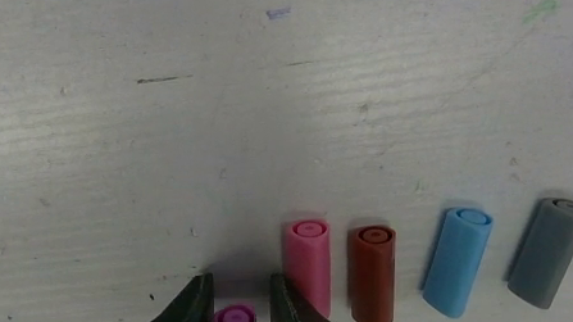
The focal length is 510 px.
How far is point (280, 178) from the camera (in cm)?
13.5
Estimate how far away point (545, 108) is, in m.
0.127
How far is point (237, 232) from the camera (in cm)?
14.2
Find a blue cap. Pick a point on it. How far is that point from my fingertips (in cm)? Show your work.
Where the fingertips would meet: pixel (240, 265), depth ≈ 14.9 cm
Blue cap: pixel (467, 227), depth ≈ 13.5 cm
Ahead = object depth - fingertip depth = 13.5 - 14.9 = -1.4 cm
Right of the fingertips ≈ 6.1 cm
Down from the fingertips ≈ -1.2 cm
Total distance = sqrt(ahead^2 + right^2 + down^2) = sqrt((-1.4)^2 + 6.1^2 + (-1.2)^2) = 6.4 cm
